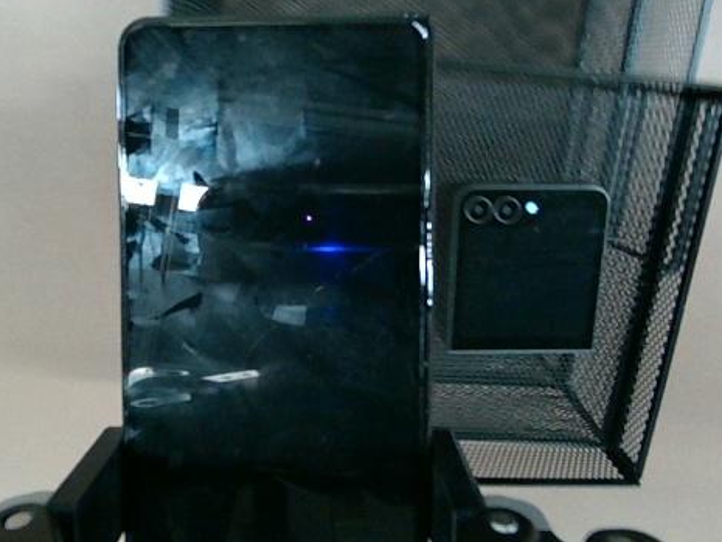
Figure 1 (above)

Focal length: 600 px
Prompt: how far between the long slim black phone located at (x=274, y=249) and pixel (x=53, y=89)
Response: approx 313 mm

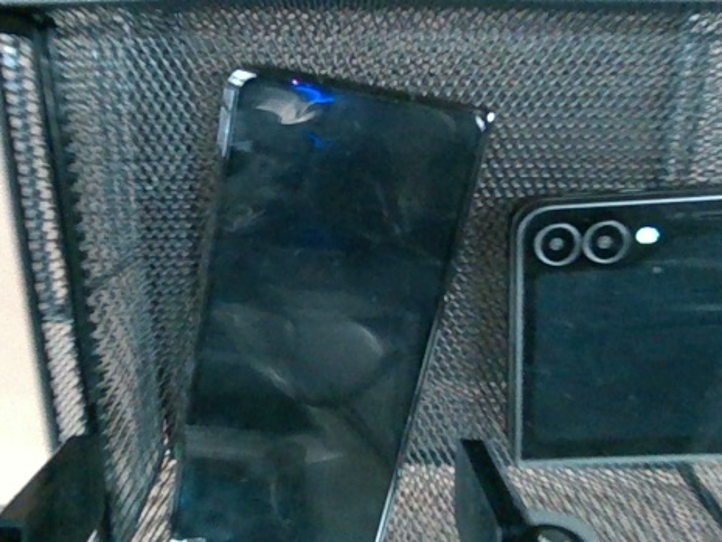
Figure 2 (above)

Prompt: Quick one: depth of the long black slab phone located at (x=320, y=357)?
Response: The depth is 183 mm.

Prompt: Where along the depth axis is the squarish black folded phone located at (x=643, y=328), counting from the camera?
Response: That's 178 mm.

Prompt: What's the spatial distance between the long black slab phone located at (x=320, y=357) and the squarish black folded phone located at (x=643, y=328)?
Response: Somewhere around 94 mm.

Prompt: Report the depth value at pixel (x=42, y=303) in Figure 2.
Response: It's 176 mm away.

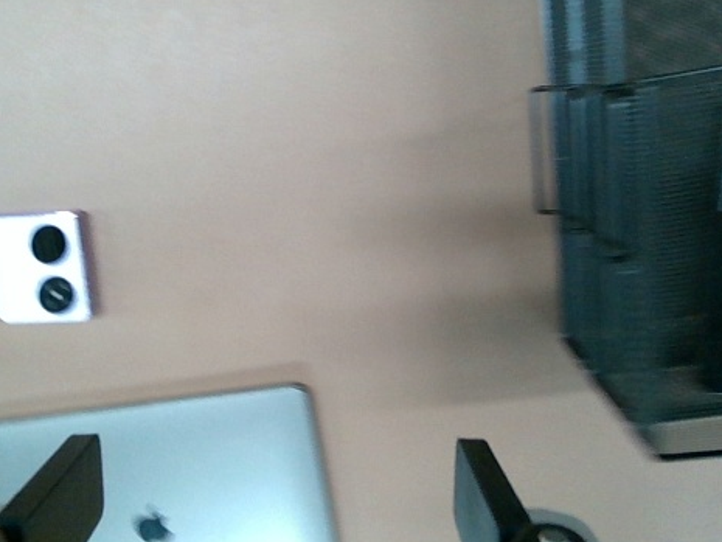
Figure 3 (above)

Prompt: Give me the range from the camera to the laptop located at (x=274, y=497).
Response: Maybe 508 mm.

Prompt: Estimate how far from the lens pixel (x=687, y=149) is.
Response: Around 308 mm.

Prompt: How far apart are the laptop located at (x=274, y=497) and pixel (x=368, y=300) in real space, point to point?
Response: It comes to 188 mm.

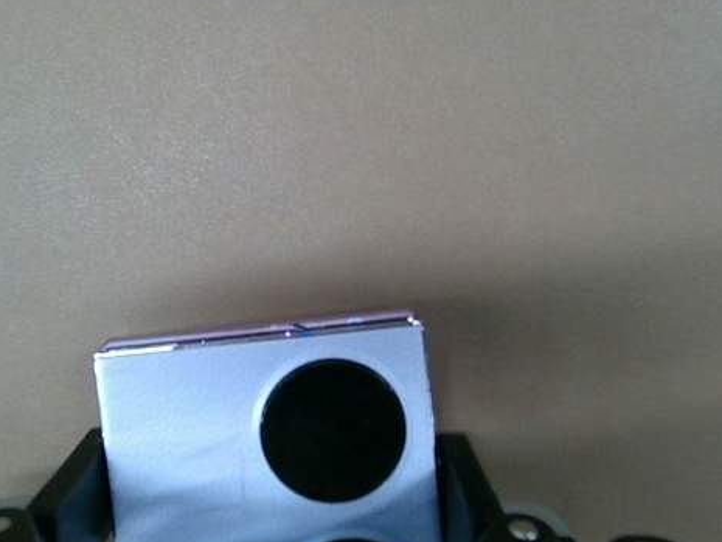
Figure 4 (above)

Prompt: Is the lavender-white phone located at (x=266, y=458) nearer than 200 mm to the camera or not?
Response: Yes.

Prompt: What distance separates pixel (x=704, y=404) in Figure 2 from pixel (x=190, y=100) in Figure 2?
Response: It's about 180 mm.

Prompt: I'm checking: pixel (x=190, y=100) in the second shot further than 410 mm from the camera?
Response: No.

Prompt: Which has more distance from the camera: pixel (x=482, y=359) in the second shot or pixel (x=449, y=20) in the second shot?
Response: Pixel (x=482, y=359) in the second shot sits farther back.

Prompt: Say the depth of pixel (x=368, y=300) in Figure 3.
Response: 468 mm, roughly.

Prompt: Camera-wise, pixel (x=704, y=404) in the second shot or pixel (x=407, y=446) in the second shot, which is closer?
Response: Pixel (x=704, y=404) in the second shot is in front.

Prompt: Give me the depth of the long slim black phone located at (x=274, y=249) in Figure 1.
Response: Roughly 137 mm.

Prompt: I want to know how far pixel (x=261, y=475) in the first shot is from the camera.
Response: Pixel (x=261, y=475) in the first shot sits about 141 mm away.

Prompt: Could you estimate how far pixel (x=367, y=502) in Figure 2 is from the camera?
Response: It's roughly 203 mm from the lens.

